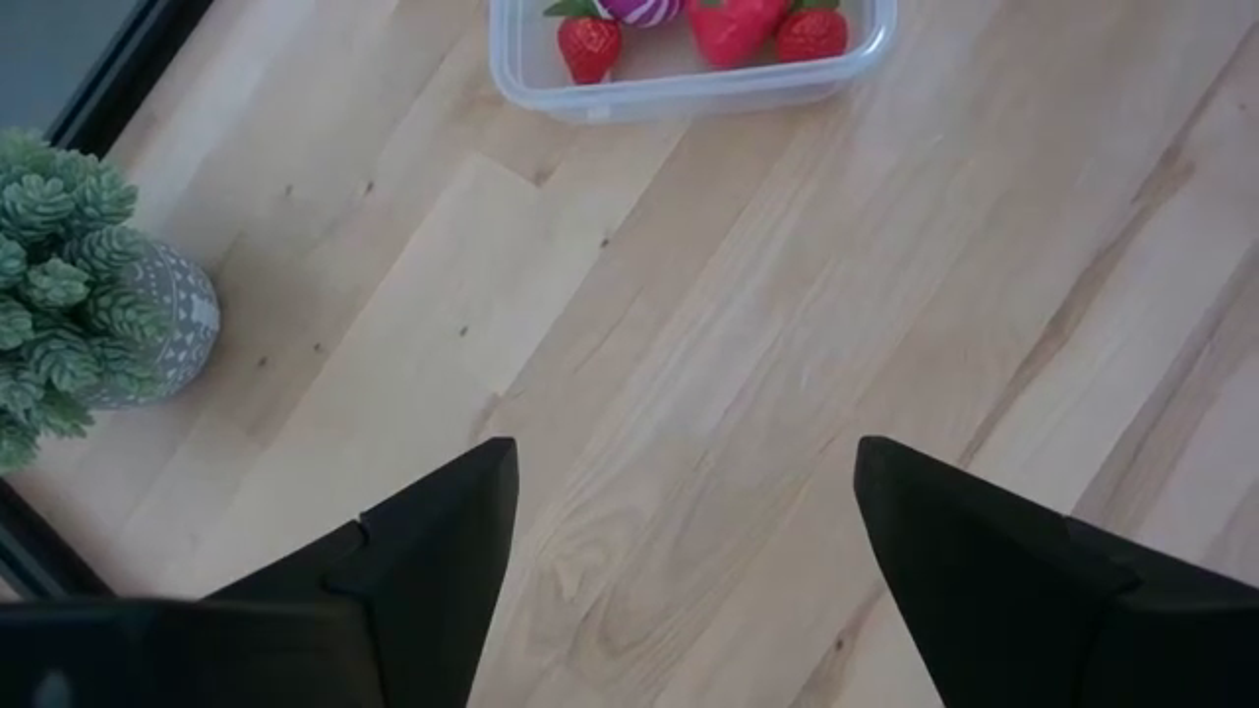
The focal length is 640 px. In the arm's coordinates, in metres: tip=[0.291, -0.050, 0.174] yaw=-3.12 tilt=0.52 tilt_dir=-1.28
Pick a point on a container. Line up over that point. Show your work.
Container: pixel (661, 87)
Where the gripper would land: (718, 461)
Error right in the image ≈ -0.020 m
Error up in the image ≈ 0.157 m
Image right, in the arm's axes = (cos(yaw), sin(yaw)) = (cos(-3.12), sin(-3.12)) = (-1.000, -0.022)
Image up, in the arm's axes = (-sin(yaw), cos(yaw)) = (0.022, -1.000)
Move = error right × image right + error up × image up = -0.020 × (-1.000, -0.022) + 0.157 × (0.022, -1.000) = (0.023, -0.157) m
Target = tip + move = (0.291, -0.050) + (0.023, -0.157) = (0.314, -0.207) m
Distance to move = √(0.023² + (-0.157)²) = 0.159 m
Lined up to begin with (within 0.02 m)? 0.159 ≥ 0.02, so no
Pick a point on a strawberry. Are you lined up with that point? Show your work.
Strawberry: pixel (815, 32)
Where the gripper would land: (718, 461)
Error right in the image ≈ 0.048 m
Error up in the image ≈ 0.189 m
Image right, in the arm's axes = (cos(yaw), sin(yaw)) = (cos(-3.12), sin(-3.12)) = (-1.000, -0.022)
Image up, in the arm's axes = (-sin(yaw), cos(yaw)) = (0.022, -1.000)
Move = error right × image right + error up × image up = 0.048 × (-1.000, -0.022) + 0.189 × (0.022, -1.000) = (-0.044, -0.190) m
Target = tip + move = (0.291, -0.050) + (-0.044, -0.190) = (0.247, -0.240) m
Distance to move = √((-0.044)² + (-0.190)²) = 0.195 m
Lined up (within 0.02 m)? 0.195 ≥ 0.02, so no
